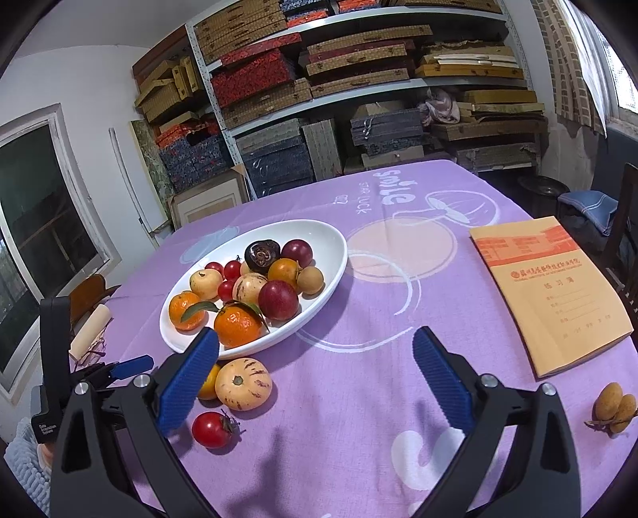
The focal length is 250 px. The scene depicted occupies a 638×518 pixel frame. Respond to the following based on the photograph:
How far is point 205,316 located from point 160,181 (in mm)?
1662

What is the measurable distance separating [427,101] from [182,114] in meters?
1.60

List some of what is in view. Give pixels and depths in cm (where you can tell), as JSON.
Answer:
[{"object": "pale striped melon", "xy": [243, 383], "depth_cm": 16.5}, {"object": "yellow notebook", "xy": [552, 291]}, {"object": "white oval plate", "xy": [331, 255], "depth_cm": 29.6}, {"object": "red tomato", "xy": [211, 429], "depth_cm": 13.7}]

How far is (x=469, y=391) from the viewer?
6.0 centimetres

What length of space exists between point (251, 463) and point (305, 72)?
60.53 inches

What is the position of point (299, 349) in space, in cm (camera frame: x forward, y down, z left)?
(21.8, 8.1, 1.5)

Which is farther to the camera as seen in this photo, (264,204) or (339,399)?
(264,204)

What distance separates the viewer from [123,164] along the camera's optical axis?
44.67 inches

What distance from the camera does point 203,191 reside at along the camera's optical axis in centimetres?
139.0

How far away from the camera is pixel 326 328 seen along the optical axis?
23.1cm

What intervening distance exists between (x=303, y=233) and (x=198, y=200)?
133.5 centimetres

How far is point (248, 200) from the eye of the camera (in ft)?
4.52

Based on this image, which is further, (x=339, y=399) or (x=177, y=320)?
(x=177, y=320)

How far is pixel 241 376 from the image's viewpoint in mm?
170

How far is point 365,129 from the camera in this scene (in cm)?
115.7

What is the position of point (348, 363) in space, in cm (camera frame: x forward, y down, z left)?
(18.9, 8.4, -2.8)

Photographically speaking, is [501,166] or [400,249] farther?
[501,166]

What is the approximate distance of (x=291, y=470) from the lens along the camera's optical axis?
0.401 ft
